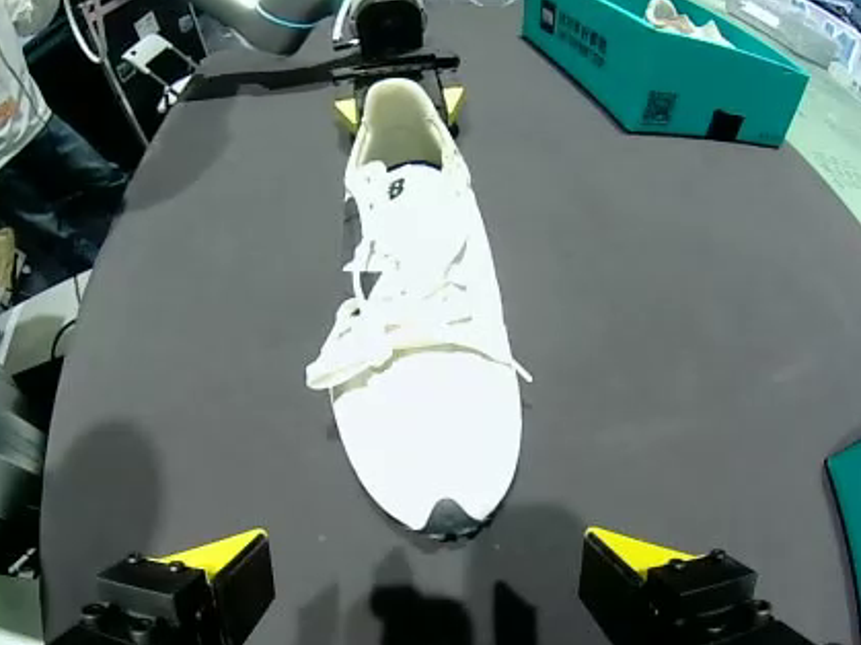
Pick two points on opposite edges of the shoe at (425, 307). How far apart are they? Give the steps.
Physical size ≈ 9.3 cm
Endpoints: (327, 336), (497, 287)
Size in the image = √((497 − 327)² + (336 − 287)²) = 177 px
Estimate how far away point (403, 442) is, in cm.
20.0
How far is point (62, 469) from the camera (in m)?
0.26
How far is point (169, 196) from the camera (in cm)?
40.5
